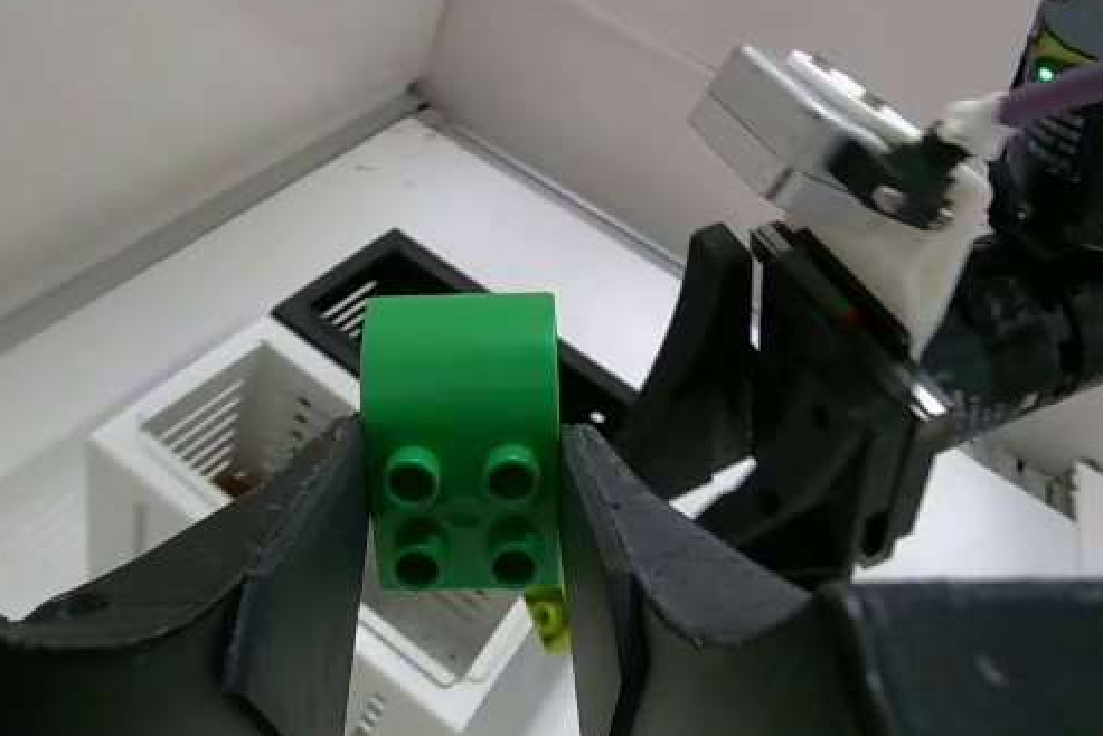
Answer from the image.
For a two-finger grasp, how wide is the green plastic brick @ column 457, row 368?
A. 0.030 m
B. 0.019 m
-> A
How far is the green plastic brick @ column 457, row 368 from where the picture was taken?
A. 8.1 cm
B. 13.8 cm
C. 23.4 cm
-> B
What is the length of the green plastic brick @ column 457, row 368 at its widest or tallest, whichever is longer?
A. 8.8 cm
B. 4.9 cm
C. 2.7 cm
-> B
